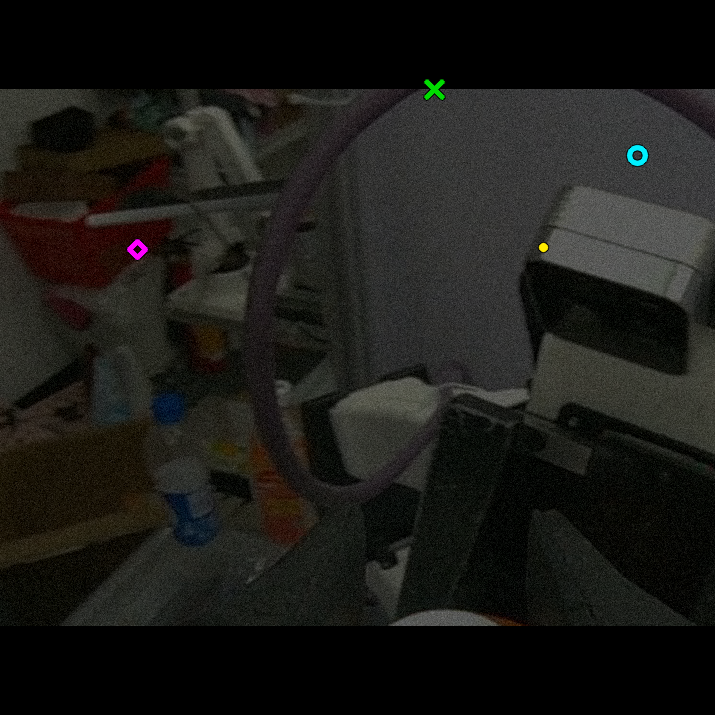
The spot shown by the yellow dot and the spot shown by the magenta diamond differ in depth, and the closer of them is the spot shown by the yellow dot.
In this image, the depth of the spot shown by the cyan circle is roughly 58 centimeters.
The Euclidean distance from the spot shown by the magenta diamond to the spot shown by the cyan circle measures 236 centimeters.
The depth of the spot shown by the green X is 63 centimeters.
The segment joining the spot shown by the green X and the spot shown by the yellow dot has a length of 47 centimeters.
